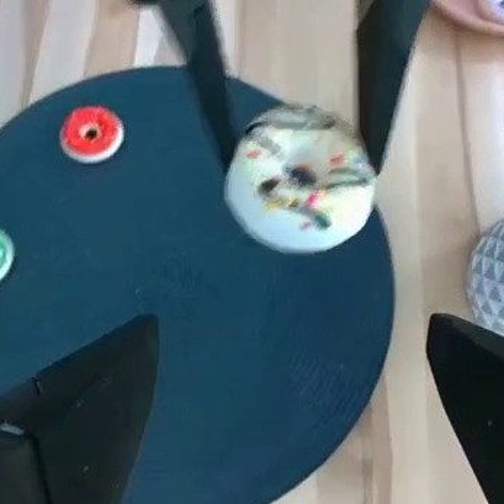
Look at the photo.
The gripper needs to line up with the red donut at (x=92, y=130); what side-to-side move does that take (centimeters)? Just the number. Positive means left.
+15.3
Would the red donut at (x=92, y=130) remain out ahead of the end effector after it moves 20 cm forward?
Yes.
